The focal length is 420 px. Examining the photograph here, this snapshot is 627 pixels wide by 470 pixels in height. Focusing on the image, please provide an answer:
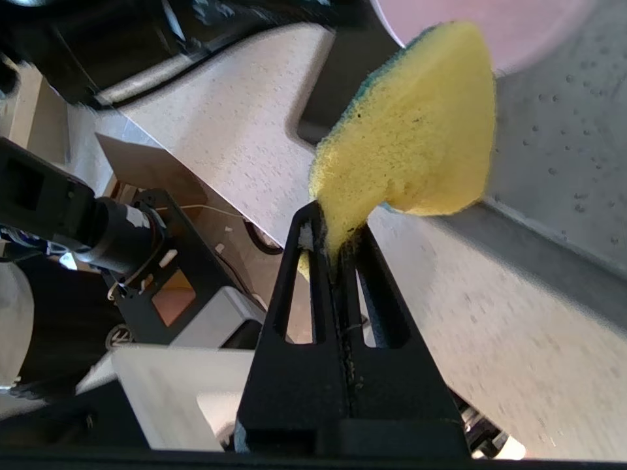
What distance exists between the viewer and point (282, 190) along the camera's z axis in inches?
16.73

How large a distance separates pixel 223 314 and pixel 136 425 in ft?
0.88

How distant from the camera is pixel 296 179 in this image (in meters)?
0.41

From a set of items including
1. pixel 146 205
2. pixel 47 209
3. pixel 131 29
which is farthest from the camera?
pixel 146 205

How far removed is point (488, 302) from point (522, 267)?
3.4 centimetres

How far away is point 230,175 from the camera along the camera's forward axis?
474mm

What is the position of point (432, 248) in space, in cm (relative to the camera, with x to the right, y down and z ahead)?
(9.1, 1.0, 33.1)

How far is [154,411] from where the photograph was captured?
0.22 m

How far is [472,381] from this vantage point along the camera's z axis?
0.31m

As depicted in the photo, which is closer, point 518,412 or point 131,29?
point 131,29

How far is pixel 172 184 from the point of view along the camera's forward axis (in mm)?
1725

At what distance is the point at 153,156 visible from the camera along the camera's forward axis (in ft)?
5.72

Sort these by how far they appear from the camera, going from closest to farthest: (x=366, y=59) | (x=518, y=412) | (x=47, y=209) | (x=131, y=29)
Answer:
(x=131, y=29) → (x=518, y=412) → (x=47, y=209) → (x=366, y=59)

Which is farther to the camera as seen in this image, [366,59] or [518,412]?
[366,59]

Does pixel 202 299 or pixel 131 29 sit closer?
pixel 131 29

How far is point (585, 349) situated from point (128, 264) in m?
0.48

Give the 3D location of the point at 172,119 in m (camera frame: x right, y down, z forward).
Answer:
(-0.187, -0.153, 0.547)

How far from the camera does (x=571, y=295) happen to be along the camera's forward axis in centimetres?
28.5

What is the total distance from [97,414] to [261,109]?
336 mm

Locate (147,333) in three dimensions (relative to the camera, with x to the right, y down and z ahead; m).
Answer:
(-0.213, 0.126, 0.527)

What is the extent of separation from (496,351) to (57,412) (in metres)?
0.27

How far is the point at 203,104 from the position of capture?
507 millimetres

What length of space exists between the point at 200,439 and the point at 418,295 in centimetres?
19.1
